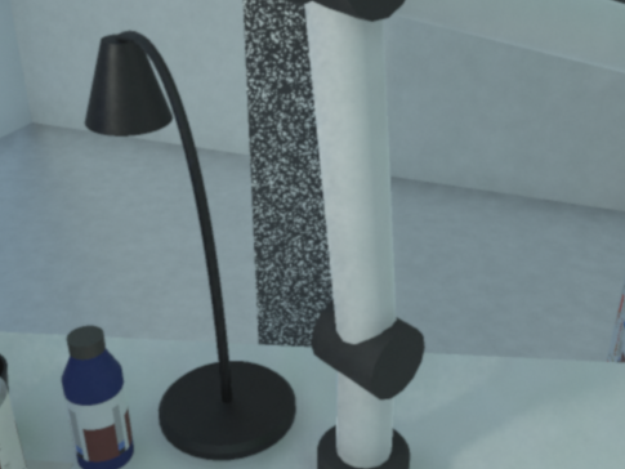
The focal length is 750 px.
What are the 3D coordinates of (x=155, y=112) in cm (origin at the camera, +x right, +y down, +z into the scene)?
(-16.8, -13.0, 80.3)

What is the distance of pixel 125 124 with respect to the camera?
31.06 inches

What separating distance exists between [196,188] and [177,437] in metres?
0.226

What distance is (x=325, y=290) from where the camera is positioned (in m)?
1.432

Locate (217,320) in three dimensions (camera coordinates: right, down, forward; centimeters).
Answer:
(-8.6, 7.7, 67.6)

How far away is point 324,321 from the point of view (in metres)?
0.583

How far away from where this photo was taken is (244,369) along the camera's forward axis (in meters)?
0.760

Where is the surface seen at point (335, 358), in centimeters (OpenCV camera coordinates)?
(1.8, 9.5, 57.3)

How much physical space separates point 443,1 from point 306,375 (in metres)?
0.445

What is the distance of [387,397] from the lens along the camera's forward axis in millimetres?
573

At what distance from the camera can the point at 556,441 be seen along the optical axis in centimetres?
69.4

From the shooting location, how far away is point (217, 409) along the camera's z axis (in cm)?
70.8

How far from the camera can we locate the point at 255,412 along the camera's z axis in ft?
2.306

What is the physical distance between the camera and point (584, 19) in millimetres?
502
